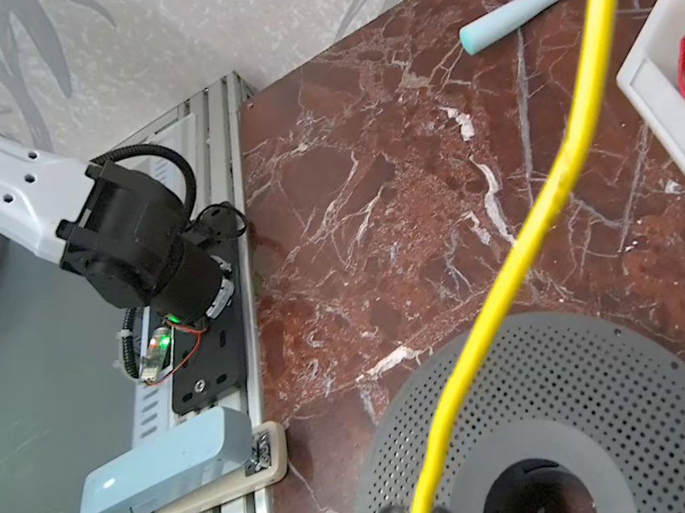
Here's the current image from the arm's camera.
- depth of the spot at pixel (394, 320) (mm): 432
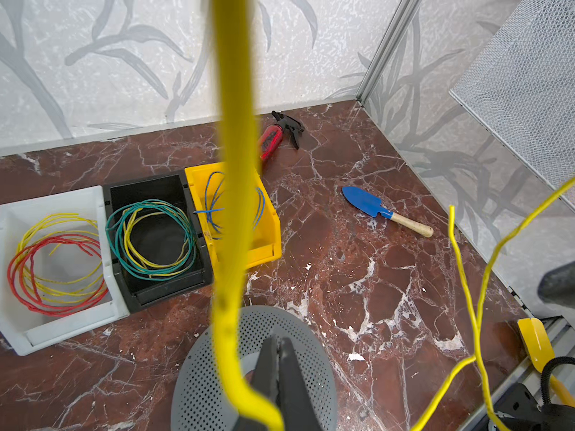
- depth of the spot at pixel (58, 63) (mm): 397
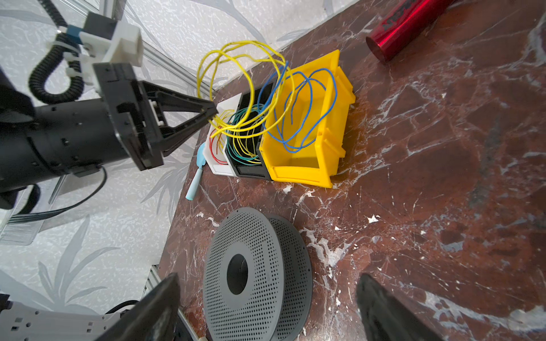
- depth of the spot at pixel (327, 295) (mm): 263
